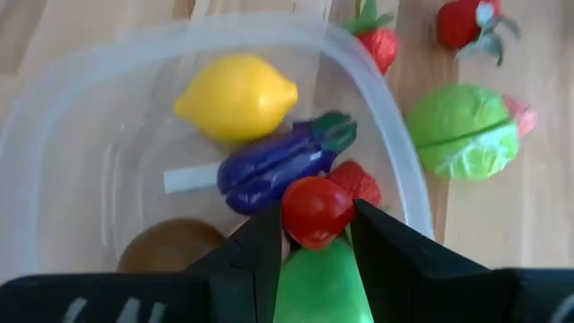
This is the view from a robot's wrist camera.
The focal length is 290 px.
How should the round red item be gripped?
Close the jaws gently around its sides and lift it slowly so it doesn't slip or get squashed.
Depth of the brown kiwi at column 171, row 247 from the viewer? Give it in inches. Answer in a sentence.
The brown kiwi at column 171, row 247 sits about 4.3 in away.
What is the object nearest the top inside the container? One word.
Lemon
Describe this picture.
A gripper holds a round red item over a clear plastic container with a lemon, an eggplant and other produce-like items, while more lie on the wooden surface beside it.
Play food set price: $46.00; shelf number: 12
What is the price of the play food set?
The play food set costs $46.00.
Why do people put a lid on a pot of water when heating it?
A lid traps heat and steam, so the water boils faster and uses less energy.
How far is the purple eggplant at column 279, row 166 from the brown kiwi at column 171, row 247? Give it in inches. Answer in a sentence.
It comes to 2.1 in.
